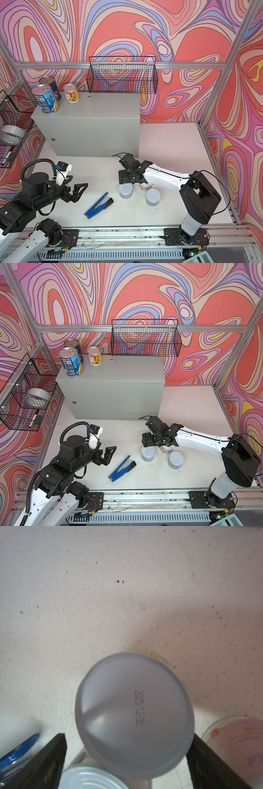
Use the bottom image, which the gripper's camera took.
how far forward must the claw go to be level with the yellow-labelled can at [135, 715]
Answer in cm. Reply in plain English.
Along the gripper's pointing direction, the yellow-labelled can at [135, 715] lies ahead of the fingertips by 0.6 cm.
